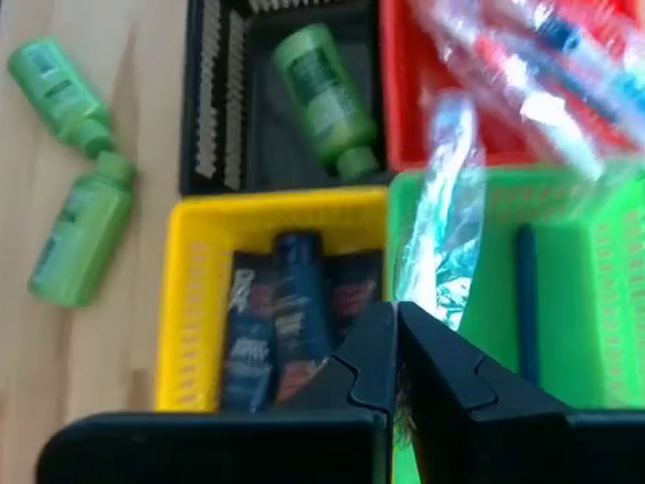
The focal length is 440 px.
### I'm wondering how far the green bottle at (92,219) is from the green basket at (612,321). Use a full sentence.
From the green basket at (612,321) to the green bottle at (92,219) it is 29.8 centimeters.

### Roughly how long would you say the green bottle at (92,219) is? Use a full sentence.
Based on the photo, the length of the green bottle at (92,219) is estimated at 9.8 centimeters.

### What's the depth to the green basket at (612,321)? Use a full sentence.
The distance between the lens and the green basket at (612,321) is 21.2 centimeters.

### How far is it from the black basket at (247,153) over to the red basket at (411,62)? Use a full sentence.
The black basket at (247,153) and the red basket at (411,62) are 11.5 centimeters apart.

